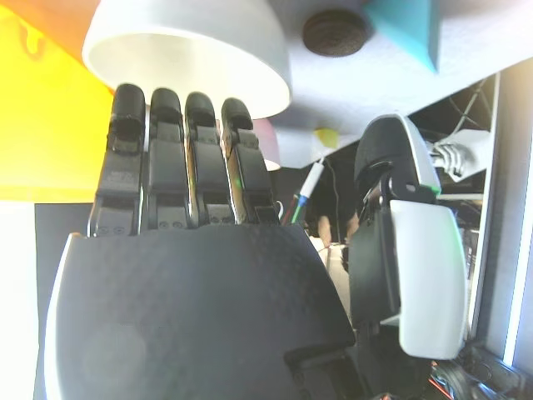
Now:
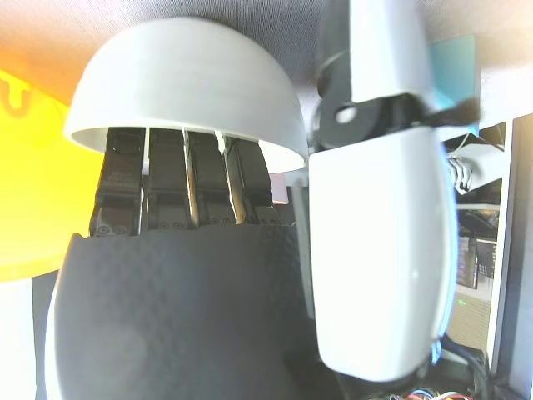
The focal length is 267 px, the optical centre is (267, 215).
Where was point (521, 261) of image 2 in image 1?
[501, 229]
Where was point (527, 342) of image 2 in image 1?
[503, 305]
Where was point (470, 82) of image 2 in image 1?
[428, 21]
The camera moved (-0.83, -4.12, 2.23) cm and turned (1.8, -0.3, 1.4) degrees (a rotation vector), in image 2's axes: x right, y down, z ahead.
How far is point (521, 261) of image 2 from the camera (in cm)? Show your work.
In image 1: (501, 229)
Lens distortion: too large to triangulate
Depth by eye: about 36.6 cm
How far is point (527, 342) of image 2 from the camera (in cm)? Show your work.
In image 1: (503, 305)
Lens distortion: too large to triangulate
Depth by eye: about 34.7 cm
